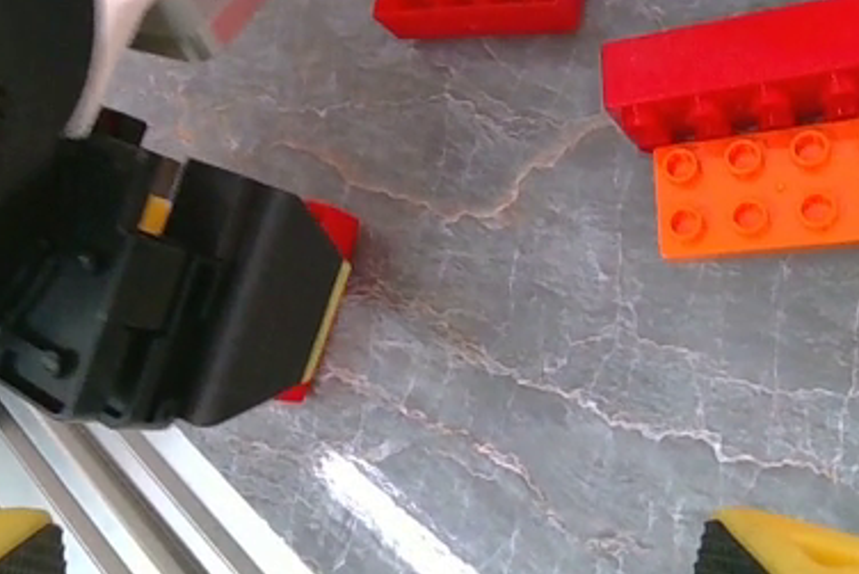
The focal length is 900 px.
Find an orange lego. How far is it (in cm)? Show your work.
Pixel: (825, 186)
Edge pixels: (786, 130), (797, 248)
Span in pixels = √((797 − 786)² + (248 − 130)²) = 119 px
Physical span ≈ 3.1 cm
Distance = focal length × physical span ÷ span in pixels = 900 × 3.1 ÷ 119 = 23.4 cm
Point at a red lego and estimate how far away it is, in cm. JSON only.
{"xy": [780, 67], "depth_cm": 21.5}
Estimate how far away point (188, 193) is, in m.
0.21
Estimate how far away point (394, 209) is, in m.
0.30
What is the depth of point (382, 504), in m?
0.27
